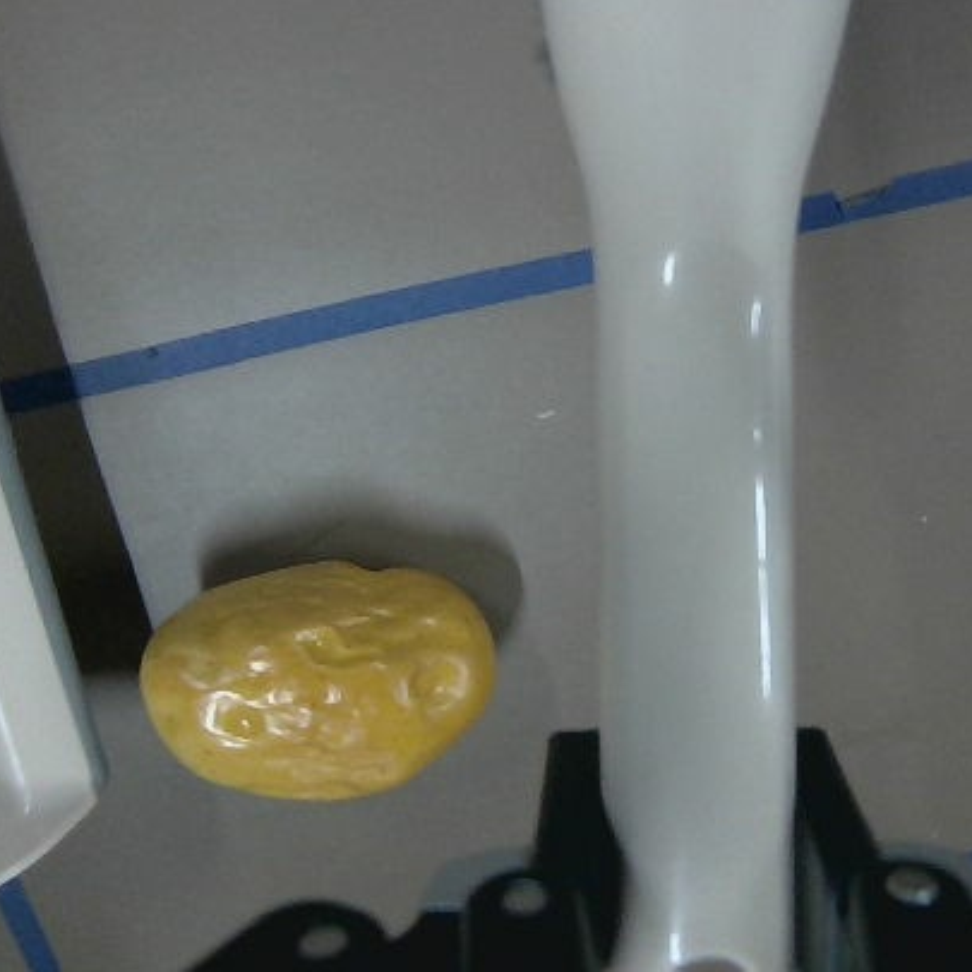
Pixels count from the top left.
(1) teleop here, will the potato fit between the pads at 0.098 m open? (Y/N)
Solution: Y
(2) How far does the potato extend at its longest?
Solution: I'd guess 0.093 m.
(3) At what distance from the camera does the potato appear?
Solution: Roughly 0.287 m from the viewpoint.
